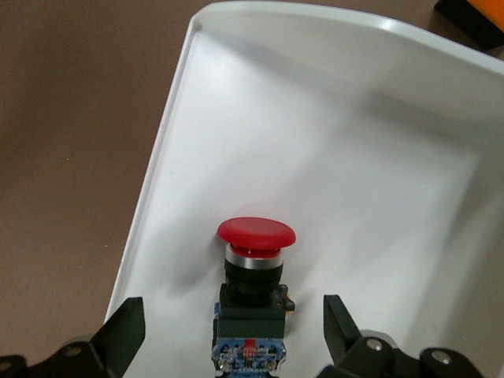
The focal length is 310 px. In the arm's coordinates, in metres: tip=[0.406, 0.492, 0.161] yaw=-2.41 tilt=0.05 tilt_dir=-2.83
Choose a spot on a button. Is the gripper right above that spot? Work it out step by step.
Button: pixel (253, 296)
Where the gripper would land: (233, 301)
Error right in the picture ≈ 0.009 m
Error up in the picture ≈ 0.012 m
Picture right, in the arm's axes = (cos(yaw), sin(yaw)) = (cos(-2.41), sin(-2.41)) = (-0.744, -0.668)
Picture up, in the arm's axes = (-sin(yaw), cos(yaw)) = (0.668, -0.744)
Move = error right × picture right + error up × picture up = 0.009 × (-0.744, -0.668) + 0.012 × (0.668, -0.744) = (0.001, -0.015) m
New position = tip + move = (0.406, 0.492) + (0.001, -0.015) = (0.407, 0.477) m
Distance to move = √(0.001² + (-0.015)²) = 0.015 m
Lined up (within 0.02 m)? 0.015 < 0.02, so yes
